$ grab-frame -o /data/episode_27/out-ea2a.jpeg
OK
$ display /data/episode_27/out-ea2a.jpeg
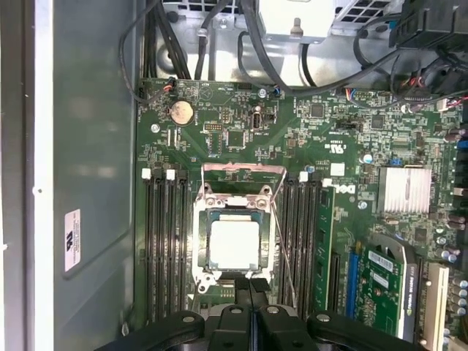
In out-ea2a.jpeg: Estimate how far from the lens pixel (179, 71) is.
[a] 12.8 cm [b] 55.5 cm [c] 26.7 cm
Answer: c
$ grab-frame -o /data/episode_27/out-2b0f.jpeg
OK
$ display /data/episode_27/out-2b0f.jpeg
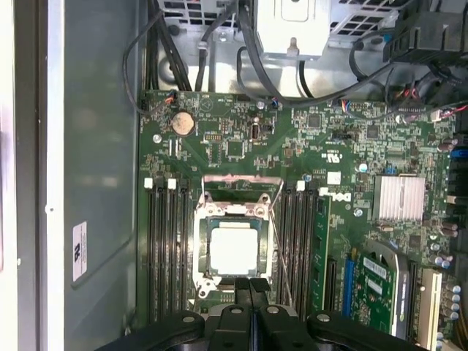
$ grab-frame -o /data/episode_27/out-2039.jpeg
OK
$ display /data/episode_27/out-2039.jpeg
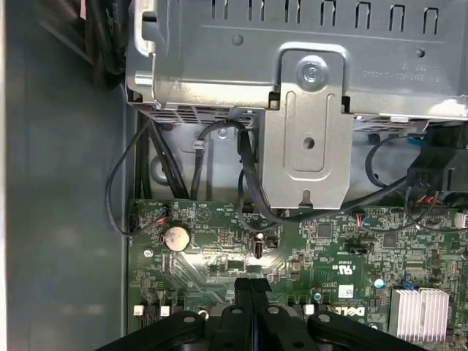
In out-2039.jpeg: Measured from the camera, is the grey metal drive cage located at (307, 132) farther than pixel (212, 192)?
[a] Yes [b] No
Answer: b
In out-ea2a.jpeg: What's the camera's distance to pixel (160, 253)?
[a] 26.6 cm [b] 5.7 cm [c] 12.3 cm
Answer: a
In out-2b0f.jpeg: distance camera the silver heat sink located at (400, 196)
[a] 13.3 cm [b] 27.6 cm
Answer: b
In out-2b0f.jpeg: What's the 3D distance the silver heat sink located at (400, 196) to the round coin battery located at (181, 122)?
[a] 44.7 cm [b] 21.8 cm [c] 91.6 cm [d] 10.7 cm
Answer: b
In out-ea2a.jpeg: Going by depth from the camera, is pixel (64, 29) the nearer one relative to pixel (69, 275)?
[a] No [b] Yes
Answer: b
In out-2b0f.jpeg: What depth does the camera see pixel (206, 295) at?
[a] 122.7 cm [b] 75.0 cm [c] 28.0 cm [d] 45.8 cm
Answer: c
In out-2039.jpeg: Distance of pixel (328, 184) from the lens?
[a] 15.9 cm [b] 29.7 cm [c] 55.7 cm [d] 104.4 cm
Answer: a
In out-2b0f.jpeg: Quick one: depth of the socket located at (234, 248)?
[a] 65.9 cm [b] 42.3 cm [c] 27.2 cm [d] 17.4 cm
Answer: c
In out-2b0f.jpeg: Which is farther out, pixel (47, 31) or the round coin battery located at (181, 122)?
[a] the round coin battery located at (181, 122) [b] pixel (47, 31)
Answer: a
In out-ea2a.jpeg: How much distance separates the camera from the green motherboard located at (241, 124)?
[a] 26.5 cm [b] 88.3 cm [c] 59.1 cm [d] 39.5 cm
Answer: a
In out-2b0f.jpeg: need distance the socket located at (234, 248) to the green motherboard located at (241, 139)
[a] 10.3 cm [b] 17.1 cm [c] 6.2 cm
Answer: a
